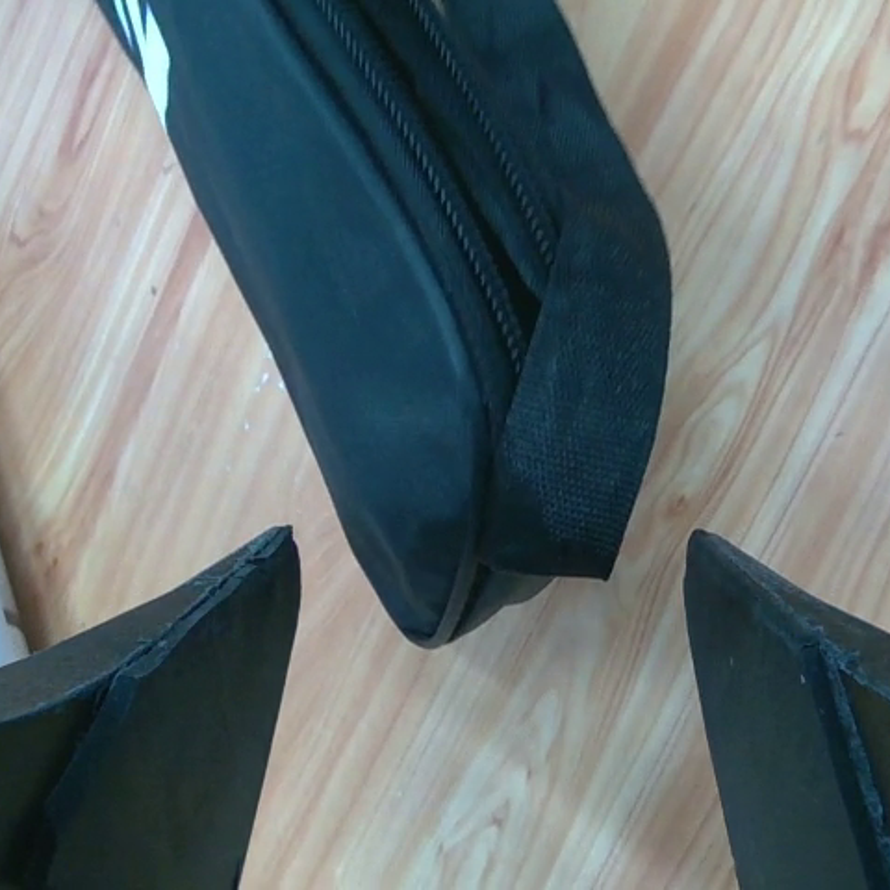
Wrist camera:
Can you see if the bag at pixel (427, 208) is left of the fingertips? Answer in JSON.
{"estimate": true}
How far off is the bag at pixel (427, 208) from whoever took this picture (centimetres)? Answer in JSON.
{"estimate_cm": 13.7}
